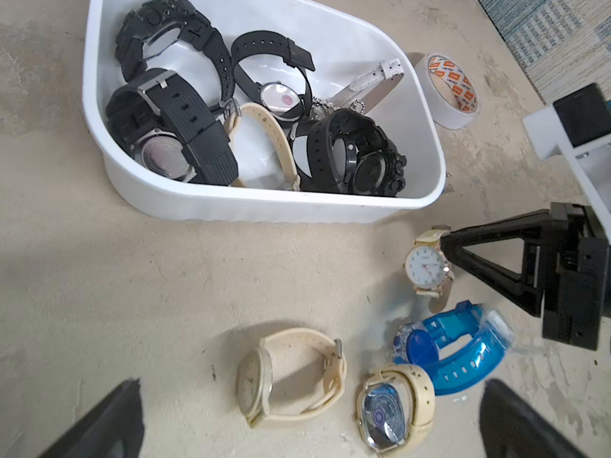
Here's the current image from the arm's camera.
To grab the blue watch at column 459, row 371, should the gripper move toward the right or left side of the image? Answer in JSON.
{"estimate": "right"}

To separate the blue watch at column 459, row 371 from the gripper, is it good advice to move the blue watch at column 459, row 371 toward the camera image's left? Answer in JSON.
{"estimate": "no"}

